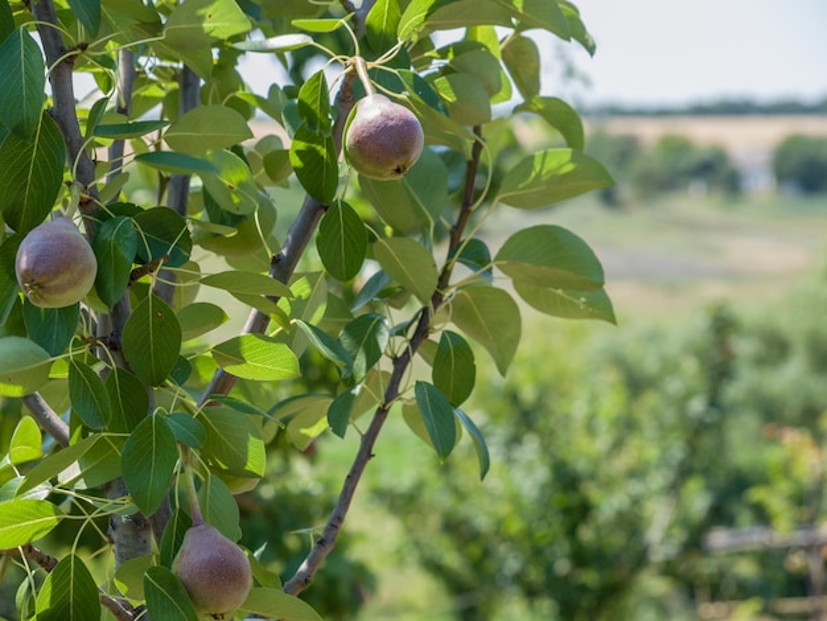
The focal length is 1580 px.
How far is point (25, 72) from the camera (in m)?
0.869
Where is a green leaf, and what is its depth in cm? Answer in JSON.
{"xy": [551, 179], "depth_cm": 111.5}
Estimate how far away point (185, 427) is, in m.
0.913
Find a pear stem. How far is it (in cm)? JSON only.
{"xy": [190, 486], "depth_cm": 91.9}
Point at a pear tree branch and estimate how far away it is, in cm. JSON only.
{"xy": [391, 393], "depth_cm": 109.4}
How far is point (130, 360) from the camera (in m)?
0.929
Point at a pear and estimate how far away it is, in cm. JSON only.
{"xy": [56, 264], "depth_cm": 84.9}
